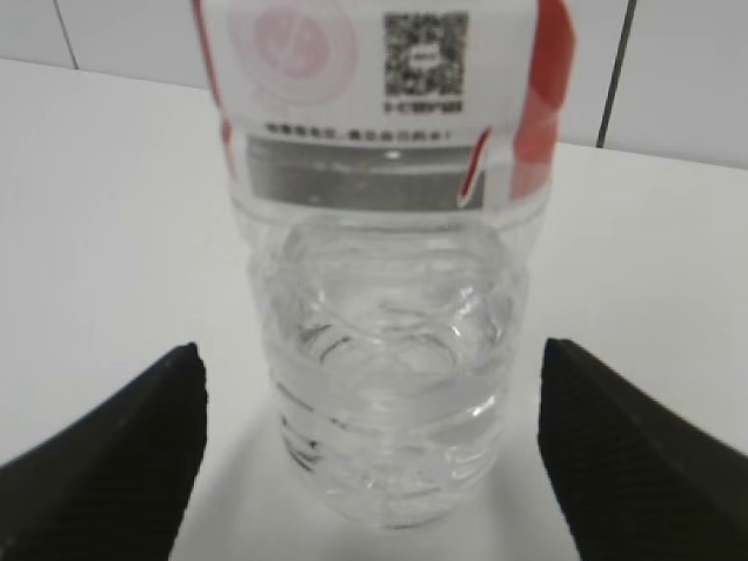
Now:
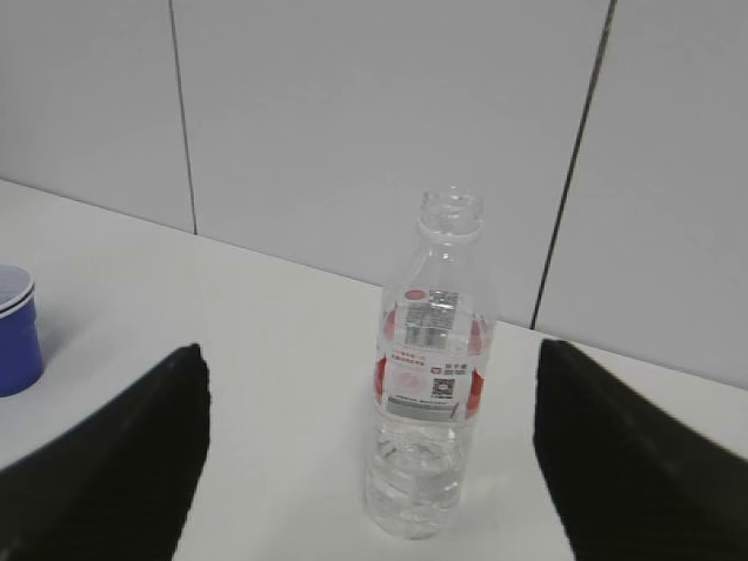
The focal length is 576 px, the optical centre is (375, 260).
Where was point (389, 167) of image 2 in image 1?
out of view
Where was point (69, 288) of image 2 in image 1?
out of view
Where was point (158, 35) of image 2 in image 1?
out of view
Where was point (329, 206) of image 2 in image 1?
out of view
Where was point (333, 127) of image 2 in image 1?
out of view
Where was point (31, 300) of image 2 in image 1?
out of view
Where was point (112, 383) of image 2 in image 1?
out of view
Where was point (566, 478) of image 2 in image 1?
on the gripper
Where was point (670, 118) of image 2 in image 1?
out of view
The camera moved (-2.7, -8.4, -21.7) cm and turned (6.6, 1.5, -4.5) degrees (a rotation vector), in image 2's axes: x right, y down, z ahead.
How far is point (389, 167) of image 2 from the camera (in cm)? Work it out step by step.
In image 1: out of view, so can't triangulate
Estimated depth ≈ 53.0 cm
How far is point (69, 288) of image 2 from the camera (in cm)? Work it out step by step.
In image 1: out of view, so can't triangulate
Estimated depth ≈ 56.2 cm
